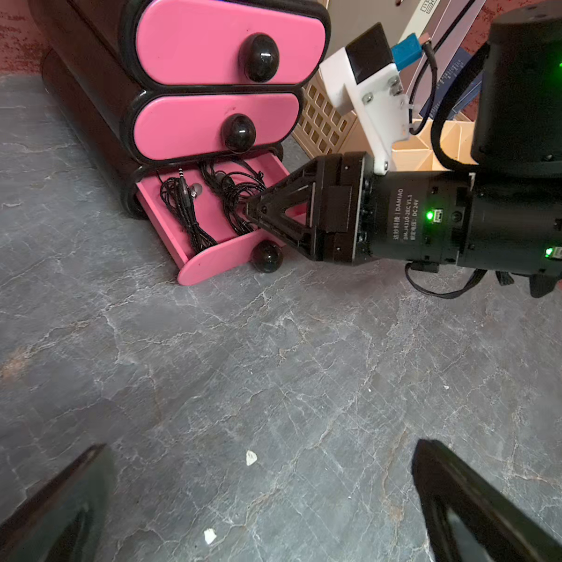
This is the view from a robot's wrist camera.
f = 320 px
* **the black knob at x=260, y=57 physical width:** 3 cm
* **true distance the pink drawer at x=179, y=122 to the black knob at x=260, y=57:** 8 cm
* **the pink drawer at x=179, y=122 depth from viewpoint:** 25 cm
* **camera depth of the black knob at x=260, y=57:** 23 cm
